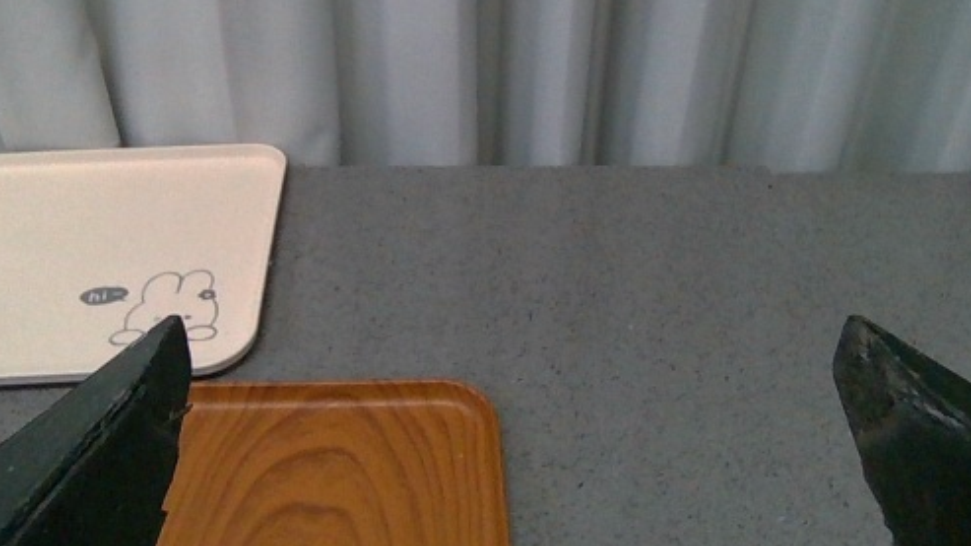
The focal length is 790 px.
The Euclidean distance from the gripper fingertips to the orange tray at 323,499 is 339 millimetres.
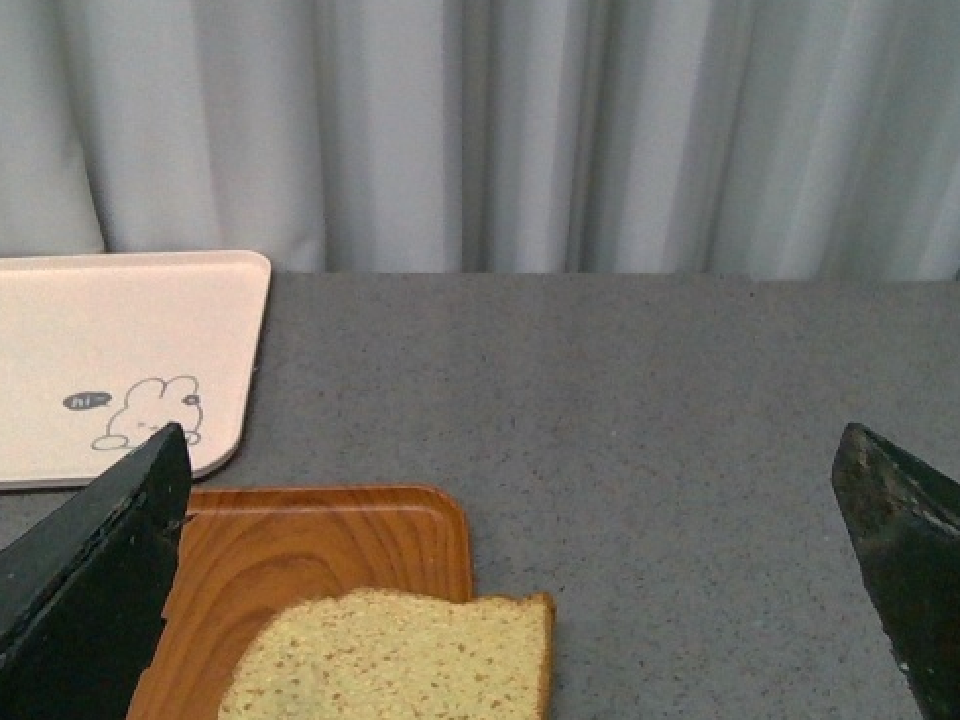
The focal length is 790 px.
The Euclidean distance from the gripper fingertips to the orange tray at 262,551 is 371 millimetres.
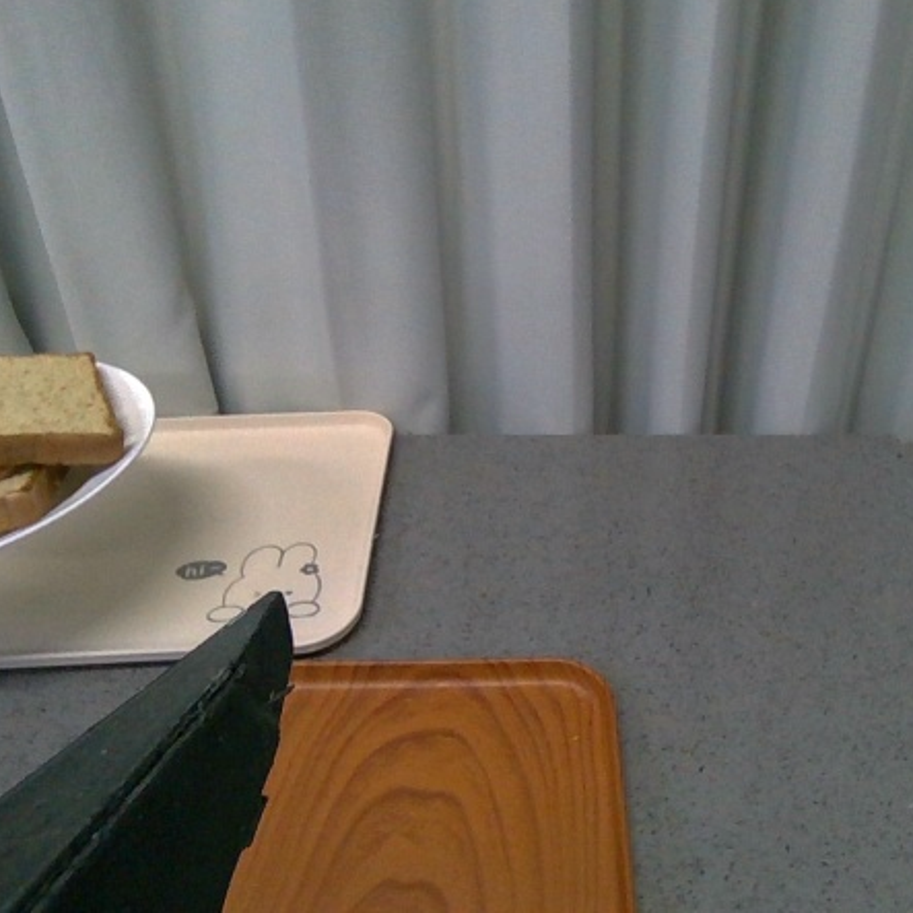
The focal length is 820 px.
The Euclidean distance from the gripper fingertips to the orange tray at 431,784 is 336 millimetres.
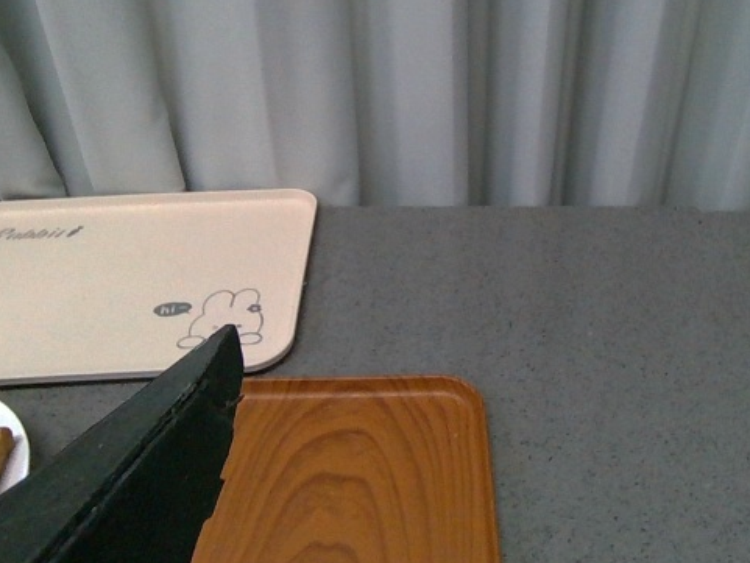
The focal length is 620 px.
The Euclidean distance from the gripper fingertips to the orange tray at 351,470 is 338 millimetres.
